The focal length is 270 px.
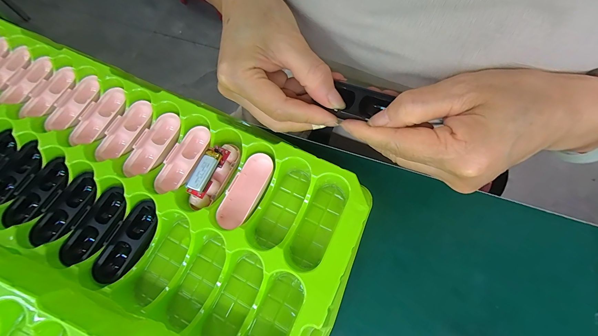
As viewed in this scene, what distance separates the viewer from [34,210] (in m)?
0.22

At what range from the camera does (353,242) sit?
0.18 meters

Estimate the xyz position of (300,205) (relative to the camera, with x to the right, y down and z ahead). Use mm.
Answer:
(1, 30, 222)

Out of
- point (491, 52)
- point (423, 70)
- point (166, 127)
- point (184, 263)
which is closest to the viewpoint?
point (491, 52)

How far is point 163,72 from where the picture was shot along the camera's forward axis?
4.018 feet

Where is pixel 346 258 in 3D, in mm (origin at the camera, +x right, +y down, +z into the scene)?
(31, 59, 179)

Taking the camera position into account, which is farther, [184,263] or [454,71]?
[184,263]

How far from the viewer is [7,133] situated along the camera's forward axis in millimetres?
242

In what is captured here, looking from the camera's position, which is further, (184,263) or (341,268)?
(184,263)

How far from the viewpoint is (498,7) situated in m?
0.14

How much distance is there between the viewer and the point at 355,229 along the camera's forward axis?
0.19 meters

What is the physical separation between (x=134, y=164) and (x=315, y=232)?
0.534 ft

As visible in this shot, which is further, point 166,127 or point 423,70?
point 166,127

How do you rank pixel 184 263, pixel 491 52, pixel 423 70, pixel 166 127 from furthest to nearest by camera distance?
1. pixel 166 127
2. pixel 184 263
3. pixel 423 70
4. pixel 491 52

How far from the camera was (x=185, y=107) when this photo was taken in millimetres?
231

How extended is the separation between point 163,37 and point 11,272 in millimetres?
1455

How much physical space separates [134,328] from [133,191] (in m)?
0.10

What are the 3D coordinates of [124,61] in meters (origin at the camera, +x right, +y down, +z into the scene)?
(-0.788, -0.482, 1.223)

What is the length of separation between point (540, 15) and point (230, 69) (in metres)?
0.17

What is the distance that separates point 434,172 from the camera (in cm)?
16.6

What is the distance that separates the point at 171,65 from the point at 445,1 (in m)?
1.34

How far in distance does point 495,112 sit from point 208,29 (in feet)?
4.89

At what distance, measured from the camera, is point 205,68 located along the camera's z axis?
4.073ft
